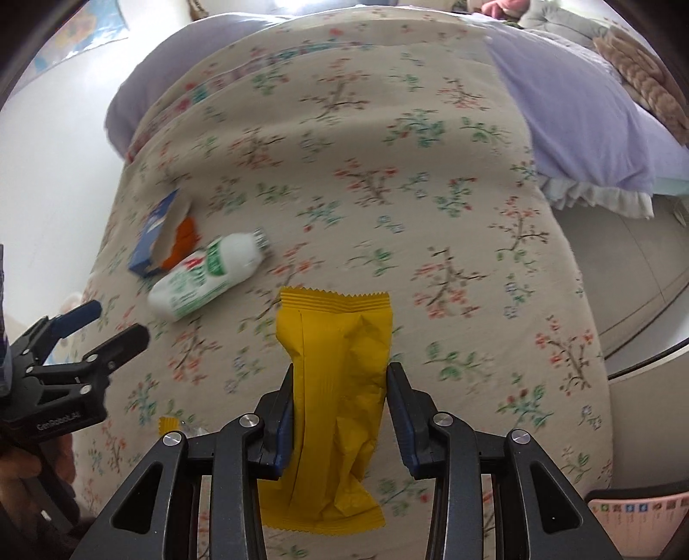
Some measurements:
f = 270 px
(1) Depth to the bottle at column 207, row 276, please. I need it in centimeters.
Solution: 18.8 centimeters
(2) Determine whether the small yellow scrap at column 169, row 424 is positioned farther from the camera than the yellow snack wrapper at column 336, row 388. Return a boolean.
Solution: True
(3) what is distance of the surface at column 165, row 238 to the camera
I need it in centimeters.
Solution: 21.3 centimeters
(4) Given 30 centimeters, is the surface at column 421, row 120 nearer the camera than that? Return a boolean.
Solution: True
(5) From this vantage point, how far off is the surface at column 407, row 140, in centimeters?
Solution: 17.8 centimeters
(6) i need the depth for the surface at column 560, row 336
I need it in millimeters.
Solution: 148 millimeters
